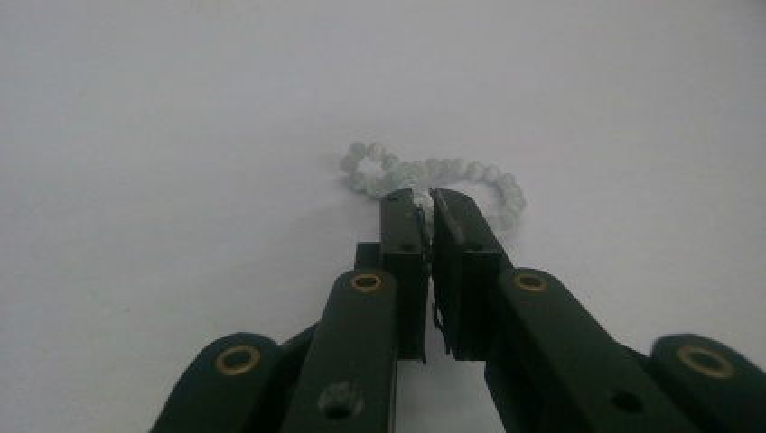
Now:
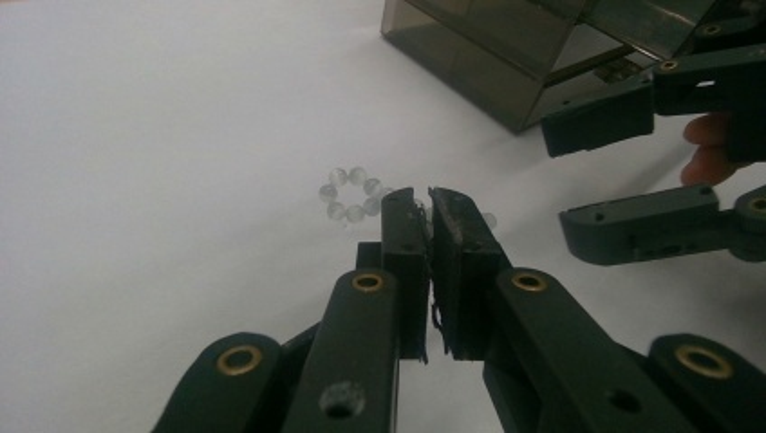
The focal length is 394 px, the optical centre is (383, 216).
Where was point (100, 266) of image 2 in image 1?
[493, 66]
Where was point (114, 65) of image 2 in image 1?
out of view
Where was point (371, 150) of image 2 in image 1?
[689, 27]
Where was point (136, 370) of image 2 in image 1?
[543, 140]
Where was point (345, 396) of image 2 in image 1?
on the gripper
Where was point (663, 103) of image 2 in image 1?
moved
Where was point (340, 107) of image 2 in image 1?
out of view
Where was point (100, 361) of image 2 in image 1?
[516, 127]
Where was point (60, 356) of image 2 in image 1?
[488, 117]
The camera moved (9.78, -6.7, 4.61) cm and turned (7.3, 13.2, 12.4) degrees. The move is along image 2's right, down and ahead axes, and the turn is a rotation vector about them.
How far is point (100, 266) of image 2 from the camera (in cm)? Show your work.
Same point in image 1: (493, 66)
Lens distortion: small
Without the rotation = (493, 66) rotated by (-7.3, -13.2, -12.4) degrees = (371, 115)
Parallax in x = 371 - 100 = 271 px
Pixels from centre = 371 - 383 = -12 px
Depth = (focal length · move right - pixels from centre · move ahead) / parallax = (394 · 9.78 - (-12) · 4.61) / 271 = (3853.32 - (-55.32)) / 271 = 3908.64 / 271 = 14.4 cm
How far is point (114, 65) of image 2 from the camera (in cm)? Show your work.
Same point in image 1: out of view, so can't triangulate
Depth by eye ≈ 22.0 cm
